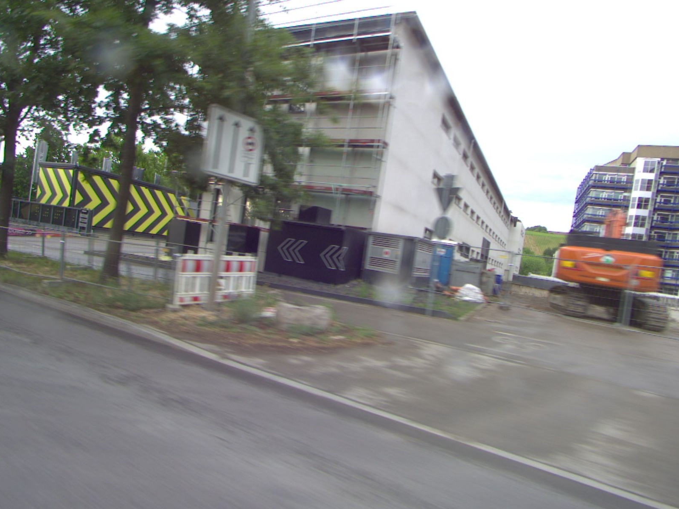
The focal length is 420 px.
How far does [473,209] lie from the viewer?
129 ft

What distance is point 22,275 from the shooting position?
10.5 meters

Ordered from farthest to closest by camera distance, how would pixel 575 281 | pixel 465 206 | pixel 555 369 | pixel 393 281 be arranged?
pixel 465 206
pixel 393 281
pixel 575 281
pixel 555 369

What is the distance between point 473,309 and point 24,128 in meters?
17.3

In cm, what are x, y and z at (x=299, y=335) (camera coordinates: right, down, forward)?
(-70, 136, 725)

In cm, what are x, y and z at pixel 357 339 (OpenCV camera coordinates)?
(34, 149, 760)

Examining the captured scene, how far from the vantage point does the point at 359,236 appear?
17.2 m

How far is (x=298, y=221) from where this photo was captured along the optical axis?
53.8 feet

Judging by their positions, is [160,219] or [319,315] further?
[160,219]

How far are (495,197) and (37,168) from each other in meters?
54.0

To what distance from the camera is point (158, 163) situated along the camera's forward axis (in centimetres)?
6547

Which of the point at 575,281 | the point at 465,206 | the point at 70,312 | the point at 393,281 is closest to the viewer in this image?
the point at 70,312

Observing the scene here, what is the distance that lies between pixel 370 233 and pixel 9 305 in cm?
1202

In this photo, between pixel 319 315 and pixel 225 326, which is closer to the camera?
pixel 225 326

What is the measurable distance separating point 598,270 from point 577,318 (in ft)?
7.31

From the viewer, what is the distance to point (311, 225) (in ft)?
53.1

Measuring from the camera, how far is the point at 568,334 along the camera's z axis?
1092 centimetres

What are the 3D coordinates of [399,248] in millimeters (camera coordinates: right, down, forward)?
(2357, -225, 16483)

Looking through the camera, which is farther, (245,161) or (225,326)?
(245,161)

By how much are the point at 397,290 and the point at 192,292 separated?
28.8ft

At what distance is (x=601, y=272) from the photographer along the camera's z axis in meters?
14.0

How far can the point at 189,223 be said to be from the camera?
19.6 m

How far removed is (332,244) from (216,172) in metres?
8.43
